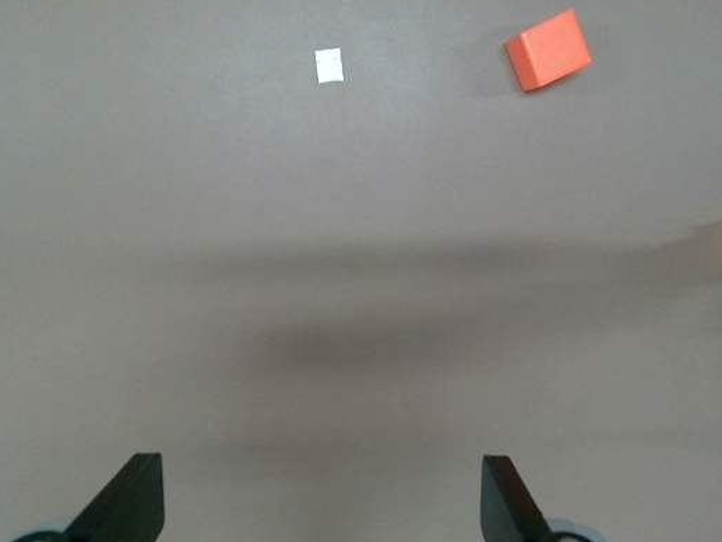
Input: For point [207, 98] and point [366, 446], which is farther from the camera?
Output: Point [366, 446]
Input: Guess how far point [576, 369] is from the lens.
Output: Approx. 590 mm
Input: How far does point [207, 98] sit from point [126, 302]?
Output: Approx. 227 mm
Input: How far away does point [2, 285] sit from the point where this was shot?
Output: Approx. 560 mm
